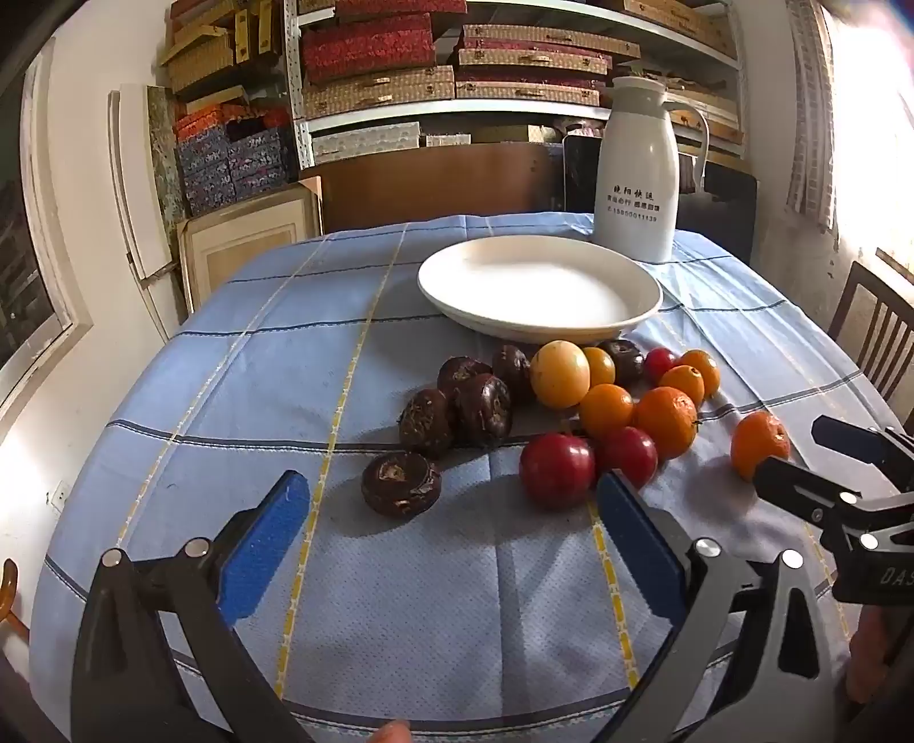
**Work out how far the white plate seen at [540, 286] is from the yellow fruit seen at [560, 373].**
Around 0.202 m

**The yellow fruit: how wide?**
Around 0.037 m

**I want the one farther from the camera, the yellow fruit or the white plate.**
The white plate

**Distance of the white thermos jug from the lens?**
Around 0.391 m

